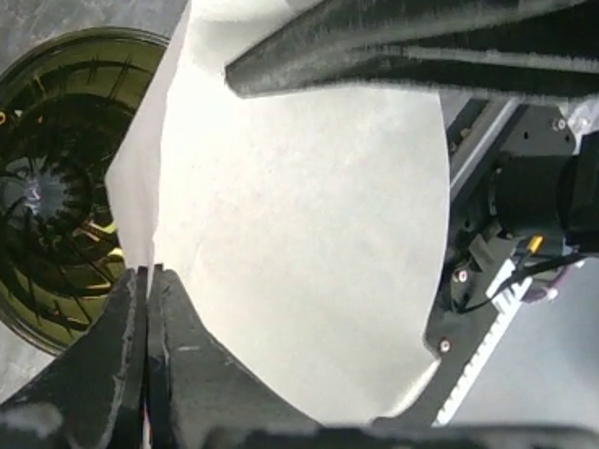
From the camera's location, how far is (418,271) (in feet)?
0.63

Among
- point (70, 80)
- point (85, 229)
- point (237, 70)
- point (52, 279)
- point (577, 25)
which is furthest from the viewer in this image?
point (85, 229)

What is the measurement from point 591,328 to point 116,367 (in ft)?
2.20

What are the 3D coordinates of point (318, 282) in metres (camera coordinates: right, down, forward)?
(0.004, 0.015, 0.186)

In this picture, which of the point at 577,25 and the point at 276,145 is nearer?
the point at 577,25

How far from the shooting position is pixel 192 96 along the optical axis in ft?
0.53

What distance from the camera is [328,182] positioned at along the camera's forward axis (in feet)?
0.60

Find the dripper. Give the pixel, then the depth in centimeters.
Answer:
(34,195), 27.1 centimeters

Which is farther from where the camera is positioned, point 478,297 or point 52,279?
point 478,297

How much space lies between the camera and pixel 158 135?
162 mm

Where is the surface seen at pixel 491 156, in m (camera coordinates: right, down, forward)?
(0.146, -0.055, 0.594)

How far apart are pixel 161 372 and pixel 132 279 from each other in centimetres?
4.5

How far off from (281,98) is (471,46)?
51 mm

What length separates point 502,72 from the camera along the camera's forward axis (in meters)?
0.16

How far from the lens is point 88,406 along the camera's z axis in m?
0.08

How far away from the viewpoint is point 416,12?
119 mm

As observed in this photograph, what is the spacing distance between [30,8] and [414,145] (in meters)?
0.26

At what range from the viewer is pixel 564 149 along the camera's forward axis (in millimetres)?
643
